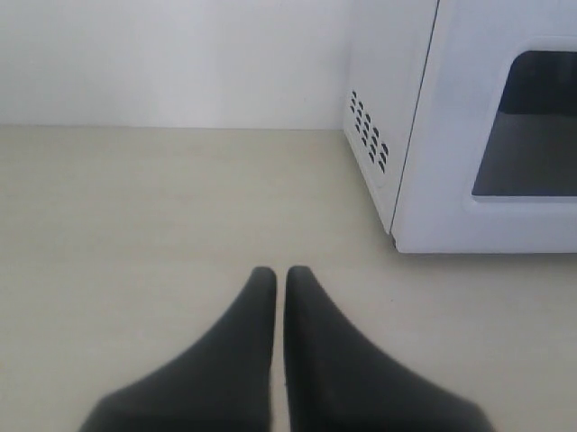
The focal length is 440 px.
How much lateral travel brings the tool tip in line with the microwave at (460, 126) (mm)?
Right by 129 mm
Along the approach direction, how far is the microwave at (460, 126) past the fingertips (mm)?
232 mm
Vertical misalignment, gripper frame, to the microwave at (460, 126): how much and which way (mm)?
Up by 3 mm
